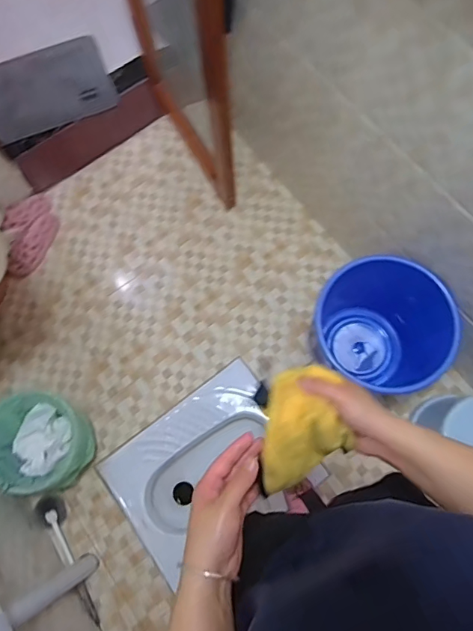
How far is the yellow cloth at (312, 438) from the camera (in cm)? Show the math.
Endpoints: (293, 367), (293, 486)
Real span ≈ 13.6 cm
Span in the image = 486 − 367 = 119 px
Focal length ≈ 450 px
Depth = focal length × real span / span in the image = 450 × 13.6 / 119 = 51.4 cm
